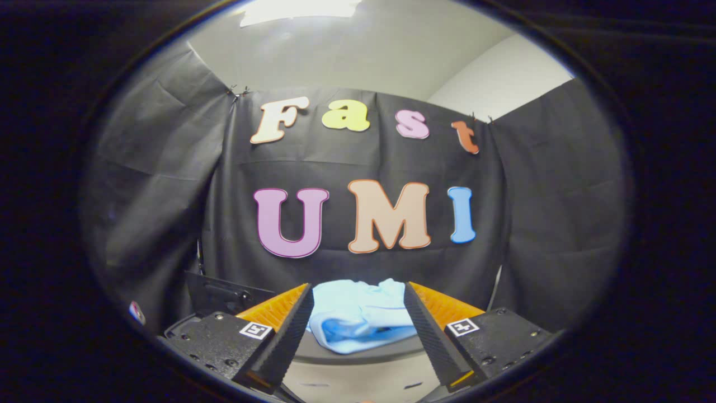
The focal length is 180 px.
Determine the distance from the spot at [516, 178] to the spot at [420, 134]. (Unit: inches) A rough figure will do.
26 inches

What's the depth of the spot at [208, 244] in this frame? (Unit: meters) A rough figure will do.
0.57 meters

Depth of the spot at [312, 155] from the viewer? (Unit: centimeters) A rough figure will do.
69 centimeters

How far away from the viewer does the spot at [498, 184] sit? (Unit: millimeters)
832 millimeters

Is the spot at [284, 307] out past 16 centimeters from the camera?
no

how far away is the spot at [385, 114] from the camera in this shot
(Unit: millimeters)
783 millimeters

